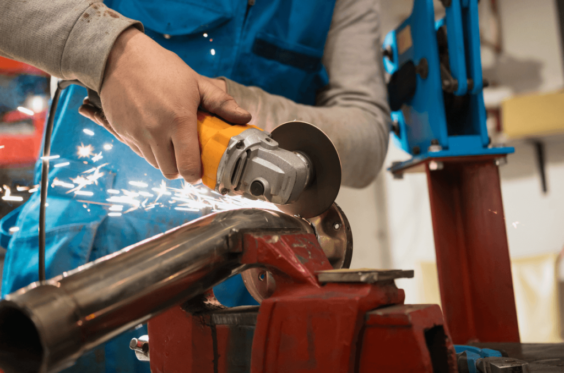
Question: Before I do anything, I need to know how wide the grinder cutting disc is.
Answer: roughly 111 mm

Question: Range to the grinder cutting disc?
Answer: roughly 638 mm

